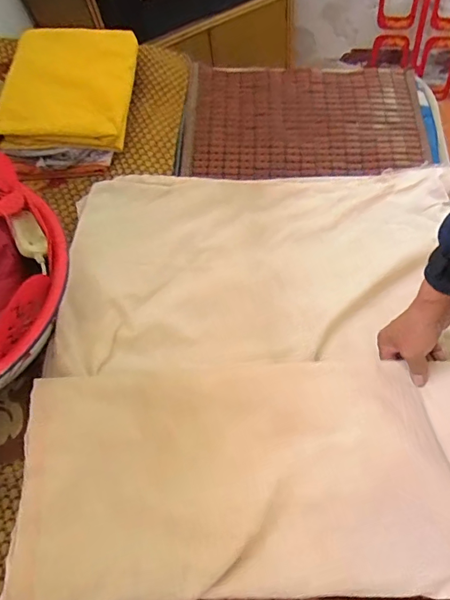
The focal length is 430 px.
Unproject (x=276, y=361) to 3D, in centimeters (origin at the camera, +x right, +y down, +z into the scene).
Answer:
(7.7, 8.9, 59.5)

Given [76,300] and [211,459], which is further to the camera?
[76,300]

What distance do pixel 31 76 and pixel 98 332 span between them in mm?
491

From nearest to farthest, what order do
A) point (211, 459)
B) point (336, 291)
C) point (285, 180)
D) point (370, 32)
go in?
1. point (211, 459)
2. point (336, 291)
3. point (285, 180)
4. point (370, 32)

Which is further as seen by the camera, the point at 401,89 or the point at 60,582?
the point at 401,89

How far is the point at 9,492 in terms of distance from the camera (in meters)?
0.575

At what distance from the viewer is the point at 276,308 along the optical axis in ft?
2.149

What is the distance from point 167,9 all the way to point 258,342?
1265 mm

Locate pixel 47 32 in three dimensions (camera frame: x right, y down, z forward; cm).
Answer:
(-31.2, -48.4, 86.8)

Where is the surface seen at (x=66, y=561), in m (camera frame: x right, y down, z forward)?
(-0.166, 0.284, 0.476)

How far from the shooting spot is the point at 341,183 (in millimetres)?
761

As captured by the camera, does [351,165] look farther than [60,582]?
Yes

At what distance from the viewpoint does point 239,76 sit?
933mm

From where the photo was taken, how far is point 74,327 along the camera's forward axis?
625 millimetres

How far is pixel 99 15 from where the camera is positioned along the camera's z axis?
1273 mm

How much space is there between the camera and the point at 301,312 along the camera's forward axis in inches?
25.25

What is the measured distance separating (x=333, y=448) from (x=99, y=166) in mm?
630

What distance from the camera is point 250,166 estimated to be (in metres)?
0.823

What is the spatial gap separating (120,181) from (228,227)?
0.211 m

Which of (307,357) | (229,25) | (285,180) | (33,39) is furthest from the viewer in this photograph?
(229,25)

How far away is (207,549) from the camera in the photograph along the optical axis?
1.587 ft

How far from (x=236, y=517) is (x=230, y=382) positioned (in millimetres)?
170

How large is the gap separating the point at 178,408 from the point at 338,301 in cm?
27.9
